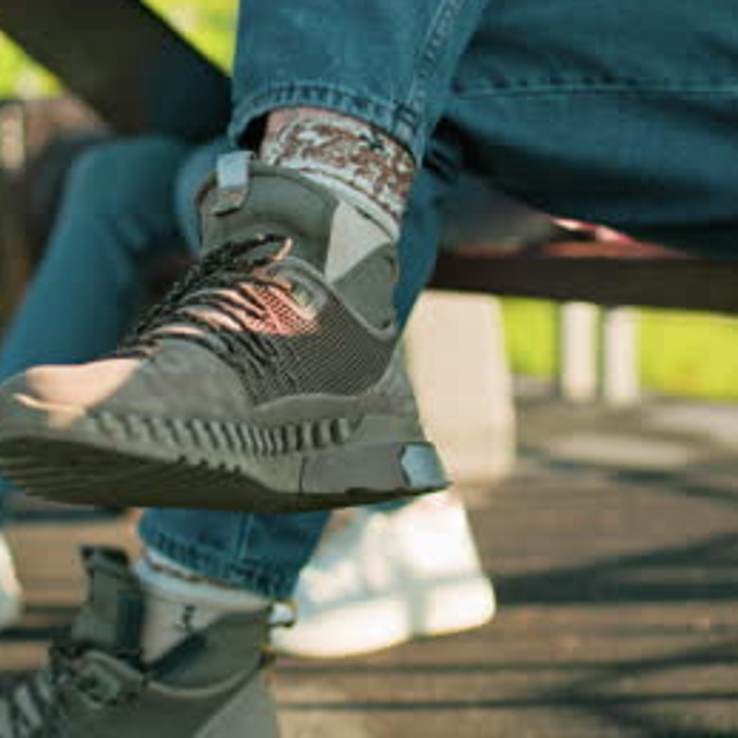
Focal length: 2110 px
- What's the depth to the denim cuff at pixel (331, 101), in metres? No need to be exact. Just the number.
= 1.28
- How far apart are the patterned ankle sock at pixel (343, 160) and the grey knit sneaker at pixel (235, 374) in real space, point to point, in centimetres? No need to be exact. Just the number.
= 16
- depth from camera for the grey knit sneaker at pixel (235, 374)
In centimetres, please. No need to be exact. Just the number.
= 122
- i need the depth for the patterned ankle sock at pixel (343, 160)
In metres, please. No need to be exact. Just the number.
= 1.28
